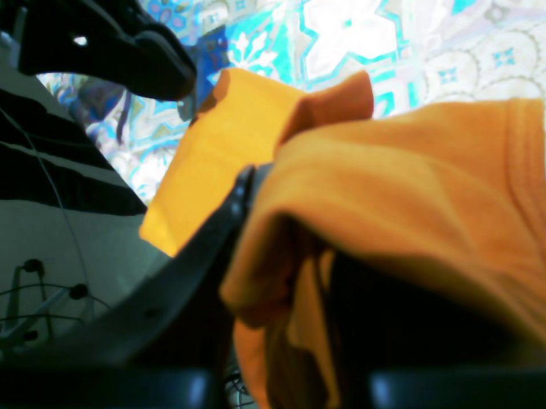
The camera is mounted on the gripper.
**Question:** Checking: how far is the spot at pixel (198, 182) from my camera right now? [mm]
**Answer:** I'd say 240 millimetres.

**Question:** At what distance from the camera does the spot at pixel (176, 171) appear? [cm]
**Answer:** I'd say 25.0 centimetres.

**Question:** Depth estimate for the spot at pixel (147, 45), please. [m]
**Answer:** Depth: 0.190 metres.

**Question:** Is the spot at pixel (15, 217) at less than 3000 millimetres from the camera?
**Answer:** Yes.

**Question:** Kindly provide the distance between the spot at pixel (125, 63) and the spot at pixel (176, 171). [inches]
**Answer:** I'd say 3.3 inches.

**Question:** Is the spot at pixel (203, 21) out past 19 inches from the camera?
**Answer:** No.

